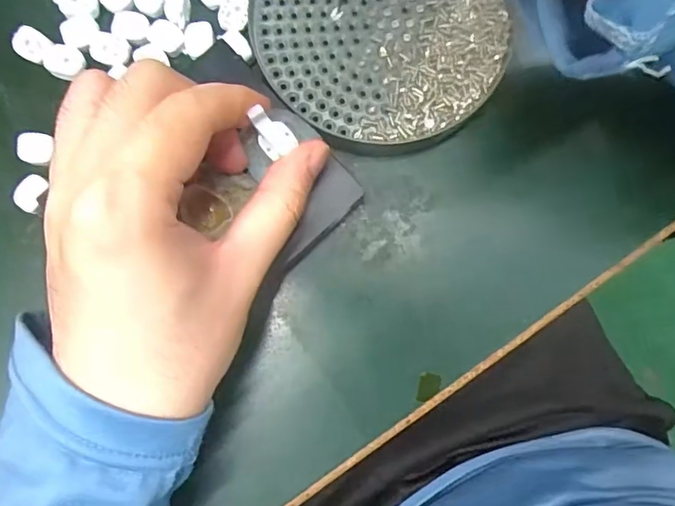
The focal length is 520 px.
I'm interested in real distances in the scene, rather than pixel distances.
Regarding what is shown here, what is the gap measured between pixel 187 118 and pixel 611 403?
372 millimetres

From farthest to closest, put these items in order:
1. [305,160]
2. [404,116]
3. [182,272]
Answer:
1. [404,116]
2. [305,160]
3. [182,272]

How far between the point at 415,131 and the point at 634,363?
0.984 meters

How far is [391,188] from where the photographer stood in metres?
0.239

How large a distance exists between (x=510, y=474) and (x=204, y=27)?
1.078 ft

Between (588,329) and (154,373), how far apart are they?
1.160 feet

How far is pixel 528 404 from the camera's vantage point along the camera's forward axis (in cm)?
38.4

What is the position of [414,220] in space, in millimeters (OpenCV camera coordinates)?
(35, -15, 238)

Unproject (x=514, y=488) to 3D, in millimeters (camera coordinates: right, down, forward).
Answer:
(113, 151, 340)

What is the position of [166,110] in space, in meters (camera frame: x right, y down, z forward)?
(-0.051, -0.043, 0.155)

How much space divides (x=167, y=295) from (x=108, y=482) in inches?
2.45

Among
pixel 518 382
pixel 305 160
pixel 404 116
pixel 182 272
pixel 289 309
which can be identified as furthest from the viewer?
pixel 518 382

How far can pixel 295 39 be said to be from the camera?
23.3 cm

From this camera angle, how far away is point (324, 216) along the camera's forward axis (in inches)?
8.62

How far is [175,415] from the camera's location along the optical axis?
0.544 ft

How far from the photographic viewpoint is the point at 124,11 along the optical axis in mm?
237

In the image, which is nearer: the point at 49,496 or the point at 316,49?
the point at 49,496

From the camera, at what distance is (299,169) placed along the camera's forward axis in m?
0.188

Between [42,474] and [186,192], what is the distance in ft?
0.356

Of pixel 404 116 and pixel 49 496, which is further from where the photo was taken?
pixel 404 116

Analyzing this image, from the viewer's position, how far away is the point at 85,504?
16.0 cm

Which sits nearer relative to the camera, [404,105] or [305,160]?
[305,160]

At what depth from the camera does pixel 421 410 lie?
0.766 ft
